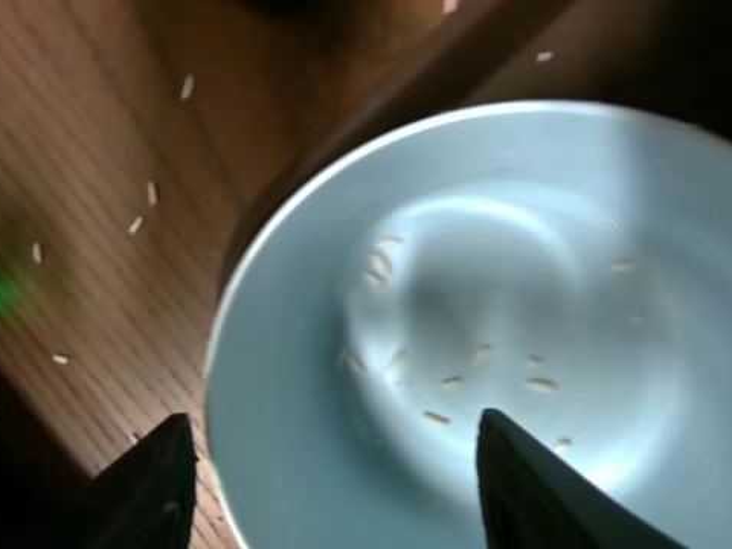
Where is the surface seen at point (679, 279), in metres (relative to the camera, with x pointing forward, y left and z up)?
(0.123, -0.076, -0.001)

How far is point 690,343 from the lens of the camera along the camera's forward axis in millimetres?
127

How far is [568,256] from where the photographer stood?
13.1 cm

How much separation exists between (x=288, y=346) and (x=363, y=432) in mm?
37

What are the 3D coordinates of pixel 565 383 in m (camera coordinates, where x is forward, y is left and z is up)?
(0.137, -0.054, -0.030)

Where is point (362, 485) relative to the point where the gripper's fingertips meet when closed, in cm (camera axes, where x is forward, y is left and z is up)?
(4.2, -0.4, -2.4)

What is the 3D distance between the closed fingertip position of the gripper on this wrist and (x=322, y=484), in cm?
3.9

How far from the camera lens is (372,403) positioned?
144 millimetres

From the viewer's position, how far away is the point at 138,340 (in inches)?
6.08

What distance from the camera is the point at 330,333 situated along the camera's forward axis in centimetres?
13.8

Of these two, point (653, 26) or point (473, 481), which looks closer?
point (653, 26)

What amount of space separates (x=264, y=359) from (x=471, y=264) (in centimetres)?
6.0

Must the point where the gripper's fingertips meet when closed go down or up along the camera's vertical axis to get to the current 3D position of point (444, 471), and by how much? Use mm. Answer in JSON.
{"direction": "down", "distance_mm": 23}

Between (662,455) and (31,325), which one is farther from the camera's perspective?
(31,325)

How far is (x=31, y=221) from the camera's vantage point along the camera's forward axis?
0.501 ft

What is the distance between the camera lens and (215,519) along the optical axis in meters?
0.160

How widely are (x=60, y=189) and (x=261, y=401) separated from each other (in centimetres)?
9.7

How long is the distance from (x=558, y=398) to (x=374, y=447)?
5.3 centimetres

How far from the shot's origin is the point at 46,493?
169mm

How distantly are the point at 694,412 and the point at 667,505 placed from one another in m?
0.025

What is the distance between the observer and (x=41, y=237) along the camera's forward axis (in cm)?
15.3

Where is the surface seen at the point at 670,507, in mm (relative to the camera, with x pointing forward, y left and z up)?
(129, -77, -59)

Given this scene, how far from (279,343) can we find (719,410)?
106 mm

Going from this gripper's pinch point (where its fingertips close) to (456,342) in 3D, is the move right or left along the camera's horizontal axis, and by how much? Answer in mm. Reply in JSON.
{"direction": "right", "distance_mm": 30}

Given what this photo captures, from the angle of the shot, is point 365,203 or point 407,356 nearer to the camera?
point 365,203
